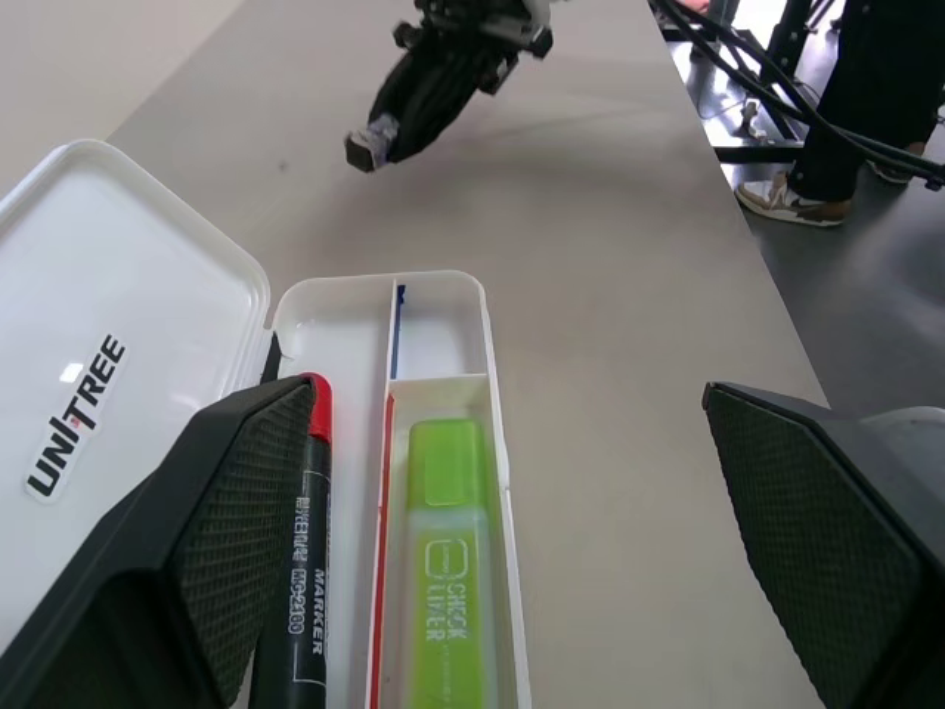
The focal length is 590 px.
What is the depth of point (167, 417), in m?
0.17
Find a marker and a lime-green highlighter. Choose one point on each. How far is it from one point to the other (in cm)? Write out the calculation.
Marker: pixel (293, 641), depth ≈ 15.0 cm
Lime-green highlighter: pixel (448, 668), depth ≈ 14.4 cm
Offset across the image ≈ 4.0 cm
Depth offset = 15.0 − 14.4 = 0.6 cm
Straight-line distance = √(offset across the image² + depth offset²) = √(4.0² + 0.6²) = 4.0 cm
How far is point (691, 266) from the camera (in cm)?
26.0
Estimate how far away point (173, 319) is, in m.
0.18
